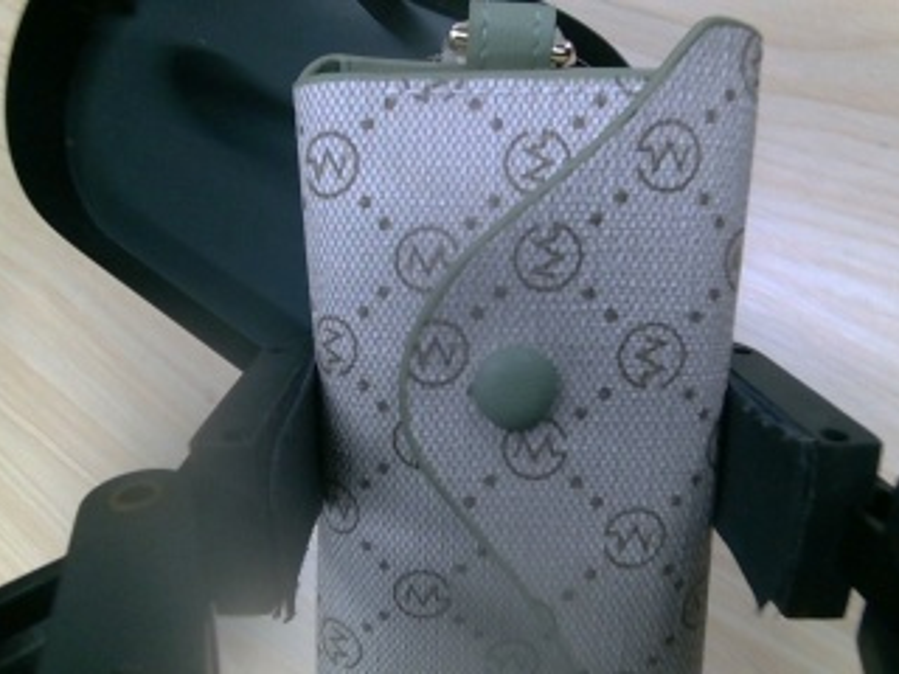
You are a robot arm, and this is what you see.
How wide is the round grey snap, for grasping purposes (mm)? Just the number.
10
Could you work out the distance between the round grey snap at (515, 383) and the grey patterned pouch at (529, 349) (mm)? Just the number.
4
What is the depth value of the grey patterned pouch (mm)? Just the number.
72
